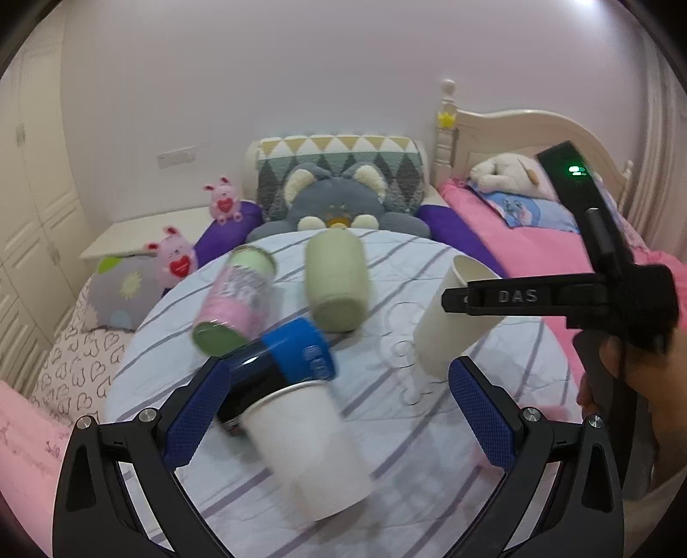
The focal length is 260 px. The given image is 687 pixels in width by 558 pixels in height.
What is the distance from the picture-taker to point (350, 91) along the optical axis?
0.876 meters

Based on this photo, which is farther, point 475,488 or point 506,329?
point 506,329

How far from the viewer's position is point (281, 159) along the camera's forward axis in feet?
3.016

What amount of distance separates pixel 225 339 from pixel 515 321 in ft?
1.085

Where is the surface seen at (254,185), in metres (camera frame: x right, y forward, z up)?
(-0.324, 0.948, 0.380)

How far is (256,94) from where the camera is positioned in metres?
0.870

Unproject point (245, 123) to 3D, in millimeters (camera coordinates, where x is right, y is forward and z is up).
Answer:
(-399, 952, 691)

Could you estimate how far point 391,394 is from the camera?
219 mm

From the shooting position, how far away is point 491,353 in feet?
0.802

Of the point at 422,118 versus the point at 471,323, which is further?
the point at 422,118

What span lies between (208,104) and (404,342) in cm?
122.7

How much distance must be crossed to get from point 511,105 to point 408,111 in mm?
546

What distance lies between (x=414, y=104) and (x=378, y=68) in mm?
220

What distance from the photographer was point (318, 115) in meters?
0.946

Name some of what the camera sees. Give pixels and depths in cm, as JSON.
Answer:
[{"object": "round striped quilt", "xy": [526, 368], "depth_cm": 22.2}, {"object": "pale green cup", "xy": [337, 288], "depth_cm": 25.1}]

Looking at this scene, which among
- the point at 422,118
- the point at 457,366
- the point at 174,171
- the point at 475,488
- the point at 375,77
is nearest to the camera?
the point at 457,366

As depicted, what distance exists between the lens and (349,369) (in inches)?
9.56

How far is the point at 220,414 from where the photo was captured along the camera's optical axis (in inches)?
6.17
